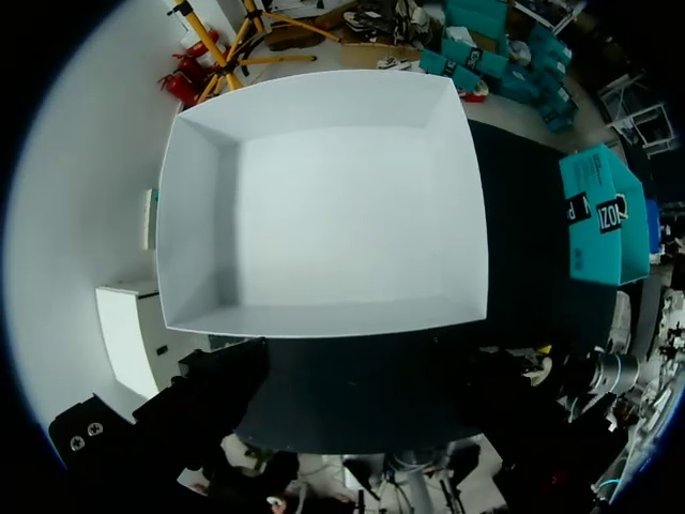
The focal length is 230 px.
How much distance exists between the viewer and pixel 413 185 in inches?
12.96

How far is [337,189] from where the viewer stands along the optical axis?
1.081 ft

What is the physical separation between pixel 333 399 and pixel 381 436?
0.143 metres

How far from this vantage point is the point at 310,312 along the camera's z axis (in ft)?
0.971

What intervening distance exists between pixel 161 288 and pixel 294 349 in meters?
0.232

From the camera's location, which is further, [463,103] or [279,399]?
[463,103]

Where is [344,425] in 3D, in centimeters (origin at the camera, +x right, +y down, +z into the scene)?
(-0.9, 31.6, 35.9)

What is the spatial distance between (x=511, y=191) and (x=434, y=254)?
0.221 metres

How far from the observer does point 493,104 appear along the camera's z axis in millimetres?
908

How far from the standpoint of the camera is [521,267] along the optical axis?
1.133ft

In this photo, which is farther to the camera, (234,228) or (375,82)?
(234,228)

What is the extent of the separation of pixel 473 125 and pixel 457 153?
0.689 ft

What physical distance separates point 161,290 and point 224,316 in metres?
0.099

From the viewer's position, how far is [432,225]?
332mm

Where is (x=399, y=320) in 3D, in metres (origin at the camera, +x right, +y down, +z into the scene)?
(0.056, 0.062, 0.236)

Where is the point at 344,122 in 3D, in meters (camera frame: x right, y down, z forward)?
(-0.007, -0.224, 0.310)

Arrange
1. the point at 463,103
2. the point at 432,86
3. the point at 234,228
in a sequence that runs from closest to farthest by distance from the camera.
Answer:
the point at 432,86 → the point at 234,228 → the point at 463,103

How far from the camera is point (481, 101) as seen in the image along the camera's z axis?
89.1cm

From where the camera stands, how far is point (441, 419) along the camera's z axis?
358 millimetres

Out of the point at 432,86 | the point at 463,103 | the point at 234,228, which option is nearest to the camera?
the point at 432,86

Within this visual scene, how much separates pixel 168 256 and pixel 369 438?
1.572ft

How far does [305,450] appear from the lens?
36.3cm
